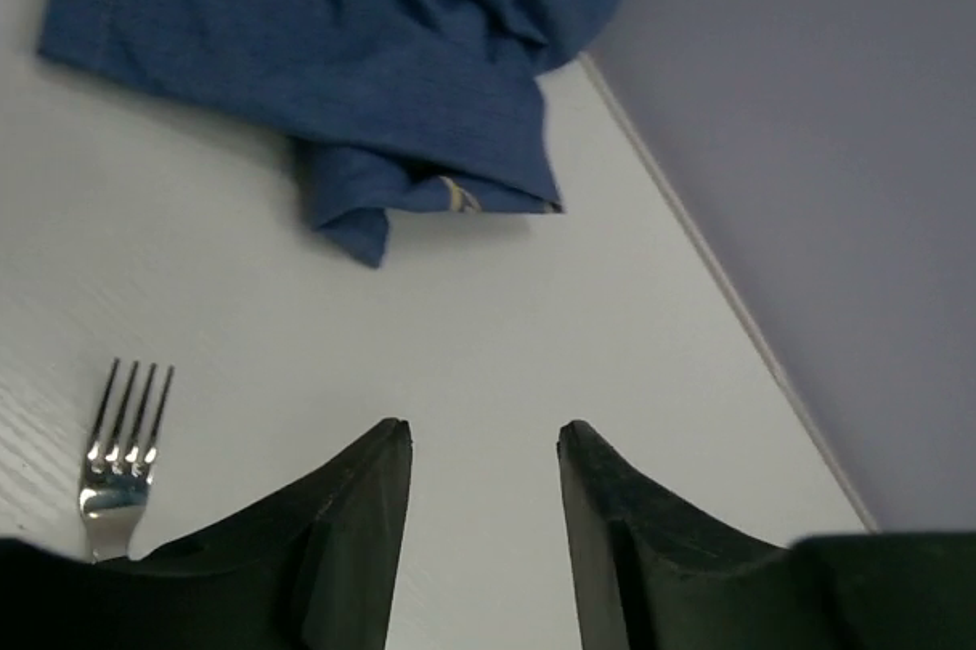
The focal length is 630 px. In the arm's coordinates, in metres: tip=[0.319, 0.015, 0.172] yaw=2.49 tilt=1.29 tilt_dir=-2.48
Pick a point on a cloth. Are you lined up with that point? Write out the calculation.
Cloth: at (398, 74)
Spot straight below the gripper: (233, 491)
Offset right in the image: about 0.039 m
Offset up in the image: about 0.208 m
Image right, in the arm's axes = (cos(yaw), sin(yaw)) = (cos(2.49), sin(2.49)) = (-0.795, 0.606)
Image up, in the arm's axes = (-sin(yaw), cos(yaw)) = (-0.606, -0.795)
Move = offset right * image right + offset up * image up = 0.039 * (-0.795, 0.606) + 0.208 * (-0.606, -0.795) = (-0.157, -0.142) m
New position = tip + move = (0.319, 0.015) + (-0.157, -0.142) = (0.162, -0.127) m
Length of the move = sqrt((-0.157)^2 + (-0.142)^2) = 0.212 m
Lined up (within 0.02 m)? 0.212 >= 0.02, so no
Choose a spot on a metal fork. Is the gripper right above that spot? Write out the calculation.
Metal fork: at (116, 461)
Spot straight below the gripper: (233, 491)
Offset right in the image: about -0.047 m
Offset up in the image: about 0.008 m
Image right, in the arm's axes = (cos(yaw), sin(yaw)) = (cos(2.49), sin(2.49)) = (-0.795, 0.606)
Image up, in the arm's axes = (-sin(yaw), cos(yaw)) = (-0.606, -0.795)
Move = offset right * image right + offset up * image up = -0.047 * (-0.795, 0.606) + 0.008 * (-0.606, -0.795) = (0.033, -0.035) m
New position = tip + move = (0.319, 0.015) + (0.033, -0.035) = (0.352, -0.020) m
Length of the move = sqrt(0.033^2 + (-0.035)^2) = 0.048 m
Lined up (within 0.02 m)? 0.048 >= 0.02, so no
